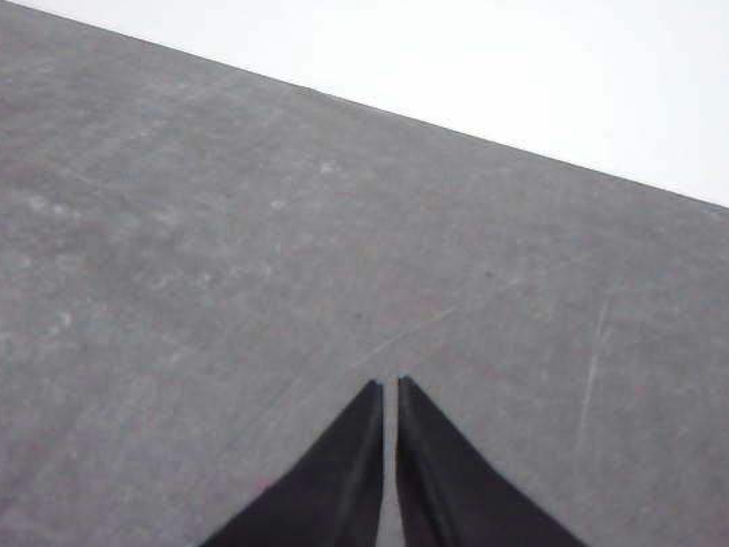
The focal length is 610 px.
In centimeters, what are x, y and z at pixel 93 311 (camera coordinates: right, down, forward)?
(-16.2, 2.2, 37.3)

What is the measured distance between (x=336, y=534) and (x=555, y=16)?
66.8cm

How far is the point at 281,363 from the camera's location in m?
0.37

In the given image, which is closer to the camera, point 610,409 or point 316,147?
point 610,409

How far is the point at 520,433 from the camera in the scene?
0.36m

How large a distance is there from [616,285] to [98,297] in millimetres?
399

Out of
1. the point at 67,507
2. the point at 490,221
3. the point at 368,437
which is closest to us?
the point at 368,437

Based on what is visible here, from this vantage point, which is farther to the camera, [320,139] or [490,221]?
[320,139]

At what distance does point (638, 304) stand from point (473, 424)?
22.1 centimetres

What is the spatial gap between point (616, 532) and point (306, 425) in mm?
171

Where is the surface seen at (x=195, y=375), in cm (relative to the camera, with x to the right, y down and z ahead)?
(-9.5, 5.7, 34.8)

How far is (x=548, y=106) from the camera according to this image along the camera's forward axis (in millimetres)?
681

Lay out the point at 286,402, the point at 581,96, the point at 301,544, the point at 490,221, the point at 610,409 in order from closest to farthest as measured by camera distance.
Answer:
the point at 301,544 < the point at 286,402 < the point at 610,409 < the point at 490,221 < the point at 581,96

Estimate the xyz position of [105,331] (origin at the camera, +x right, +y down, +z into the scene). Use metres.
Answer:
(-0.150, 0.033, 0.362)

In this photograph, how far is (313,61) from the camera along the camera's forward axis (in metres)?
0.72

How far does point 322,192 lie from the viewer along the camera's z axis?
21.27 inches

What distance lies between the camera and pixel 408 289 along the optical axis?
17.70 inches

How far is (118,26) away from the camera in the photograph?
0.75m

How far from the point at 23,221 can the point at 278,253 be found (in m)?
0.17

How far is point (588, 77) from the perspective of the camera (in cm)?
65.5

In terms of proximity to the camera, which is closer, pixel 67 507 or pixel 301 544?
pixel 301 544

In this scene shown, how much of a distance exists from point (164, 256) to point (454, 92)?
1.360ft

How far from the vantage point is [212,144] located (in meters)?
0.57
